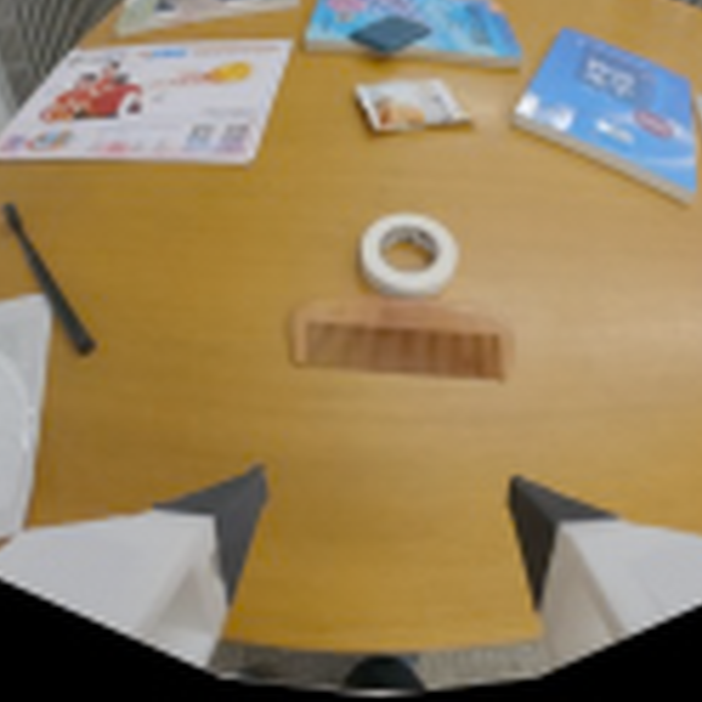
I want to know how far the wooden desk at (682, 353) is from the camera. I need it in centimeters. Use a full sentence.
The z-distance from the camera to the wooden desk at (682, 353) is 30.5 centimeters.
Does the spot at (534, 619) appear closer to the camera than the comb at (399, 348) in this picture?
yes
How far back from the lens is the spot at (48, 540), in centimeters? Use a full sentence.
The distance between the lens and the spot at (48, 540) is 8.0 centimeters.
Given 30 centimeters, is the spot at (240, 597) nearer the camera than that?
yes
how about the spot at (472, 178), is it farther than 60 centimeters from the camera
no
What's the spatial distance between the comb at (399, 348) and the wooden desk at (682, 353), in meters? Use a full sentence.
The real-world distance between the comb at (399, 348) and the wooden desk at (682, 353) is approximately 0.211 meters.
